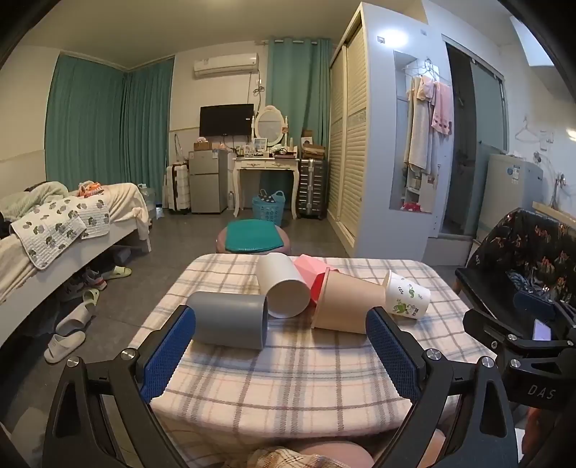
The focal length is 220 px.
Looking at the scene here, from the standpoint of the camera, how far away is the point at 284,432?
0.162 m

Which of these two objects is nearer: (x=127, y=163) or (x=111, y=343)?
(x=111, y=343)

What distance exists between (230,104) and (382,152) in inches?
87.27

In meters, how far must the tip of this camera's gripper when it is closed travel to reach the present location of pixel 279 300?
0.187

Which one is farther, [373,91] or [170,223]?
[170,223]

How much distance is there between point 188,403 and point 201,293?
0.139m

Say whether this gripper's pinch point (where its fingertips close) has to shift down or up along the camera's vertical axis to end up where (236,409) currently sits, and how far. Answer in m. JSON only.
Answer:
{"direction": "down", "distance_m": 0.136}

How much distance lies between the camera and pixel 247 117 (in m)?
2.494

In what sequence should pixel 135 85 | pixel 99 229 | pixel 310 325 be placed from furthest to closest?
pixel 135 85, pixel 99 229, pixel 310 325

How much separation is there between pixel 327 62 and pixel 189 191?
251.1cm

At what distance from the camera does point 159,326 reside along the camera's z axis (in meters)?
0.287

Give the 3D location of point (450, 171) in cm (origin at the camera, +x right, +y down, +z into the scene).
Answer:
(128.5, -56.8, 123.3)

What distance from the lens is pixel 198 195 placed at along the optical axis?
261.6cm

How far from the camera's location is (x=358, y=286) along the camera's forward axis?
27.7 cm

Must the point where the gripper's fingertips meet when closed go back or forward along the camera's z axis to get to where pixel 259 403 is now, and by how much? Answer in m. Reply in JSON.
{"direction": "forward", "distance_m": 0.063}

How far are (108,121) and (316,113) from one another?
3085 millimetres

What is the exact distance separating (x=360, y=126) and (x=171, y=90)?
2780 millimetres

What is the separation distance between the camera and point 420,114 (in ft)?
3.423

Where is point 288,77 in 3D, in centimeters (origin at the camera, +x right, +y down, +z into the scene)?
(11.0, -220.9, 227.5)

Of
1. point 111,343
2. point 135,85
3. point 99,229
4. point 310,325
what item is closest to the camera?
point 310,325

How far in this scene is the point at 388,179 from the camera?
1.292m

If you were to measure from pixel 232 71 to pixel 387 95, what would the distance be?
227.0 cm

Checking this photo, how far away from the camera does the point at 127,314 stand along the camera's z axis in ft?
3.127

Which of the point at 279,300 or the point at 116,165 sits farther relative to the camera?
the point at 116,165

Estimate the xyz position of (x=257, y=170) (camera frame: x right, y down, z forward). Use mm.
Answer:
(-274, -952, 2660)

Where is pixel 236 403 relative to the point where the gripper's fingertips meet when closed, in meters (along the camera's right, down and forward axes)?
(-0.046, 0.132, 0.060)

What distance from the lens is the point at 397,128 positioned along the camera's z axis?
1.169 metres
